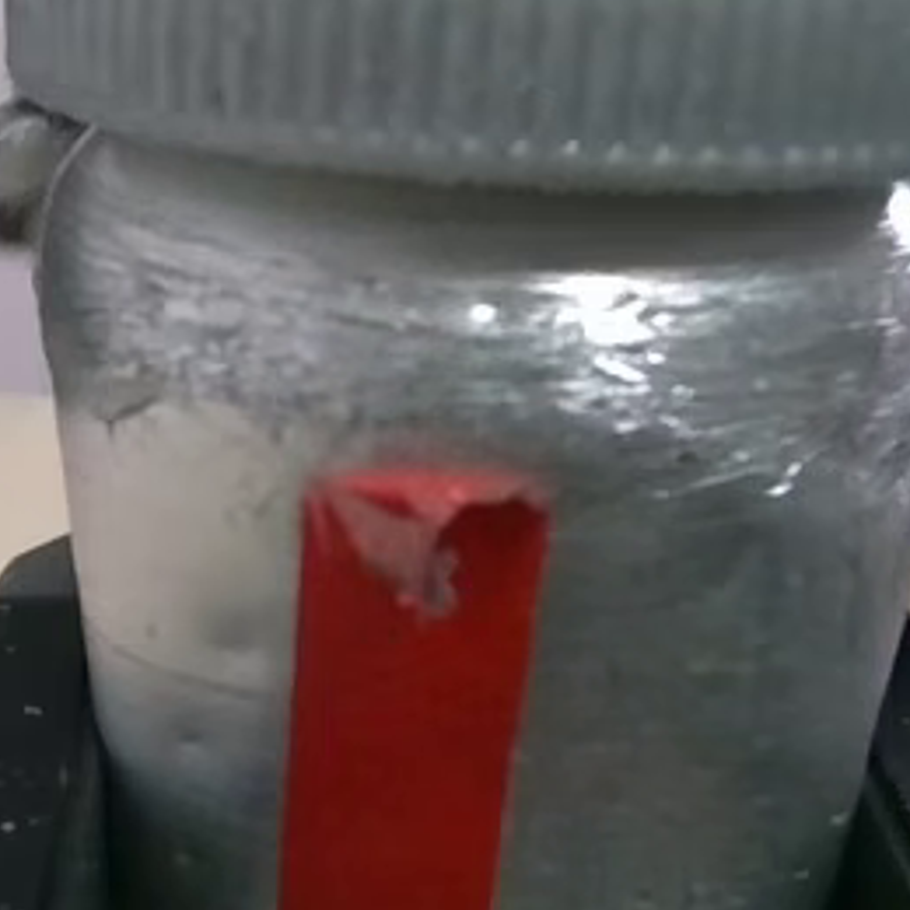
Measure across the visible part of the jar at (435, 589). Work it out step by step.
Physical size: about 3.8 cm
Opposite edges: (83, 578), (905, 604)
Apparent size = sqrt((905 - 83)^2 + (604 - 578)^2) = 822 px
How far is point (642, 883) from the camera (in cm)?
6.1
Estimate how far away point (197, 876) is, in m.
0.07
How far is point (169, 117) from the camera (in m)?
0.06
